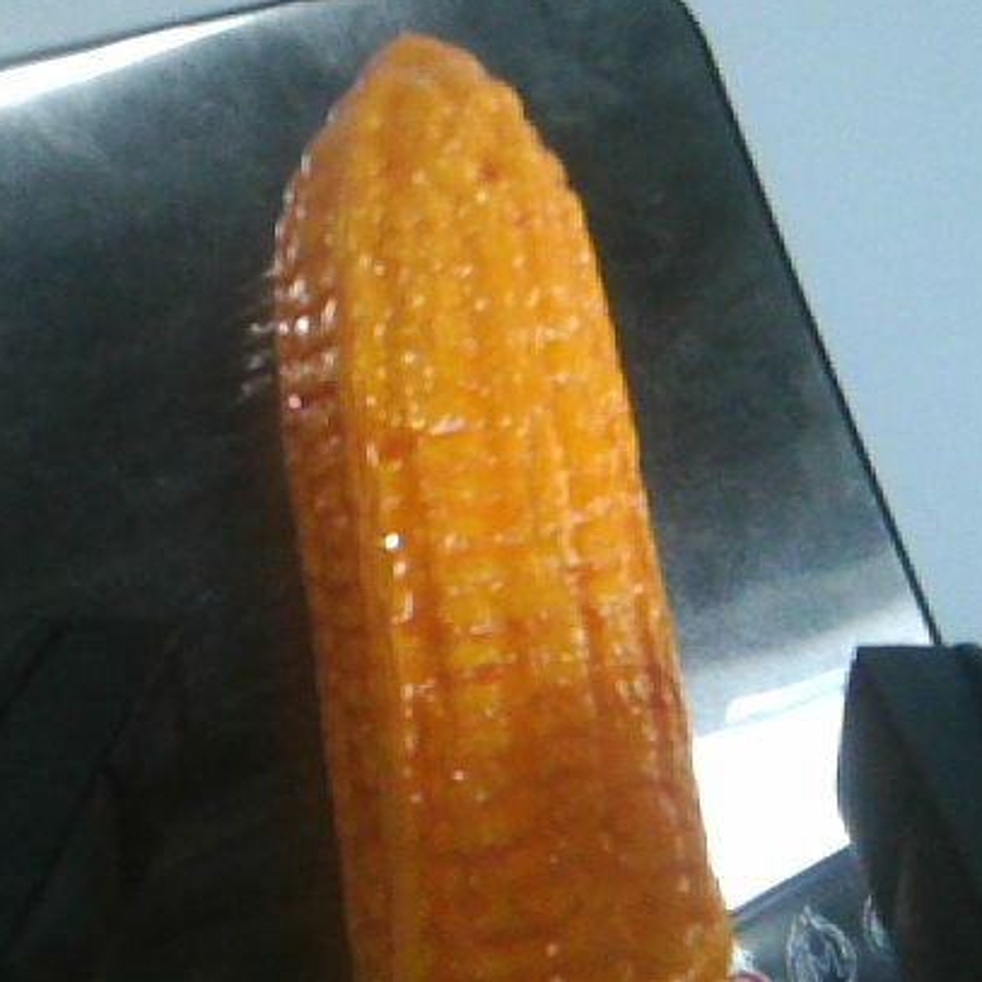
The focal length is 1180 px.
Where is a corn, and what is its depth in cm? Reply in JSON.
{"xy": [539, 922], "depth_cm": 11.9}
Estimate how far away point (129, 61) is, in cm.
16.0
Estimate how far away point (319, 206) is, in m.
0.136
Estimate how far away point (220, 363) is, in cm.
15.8
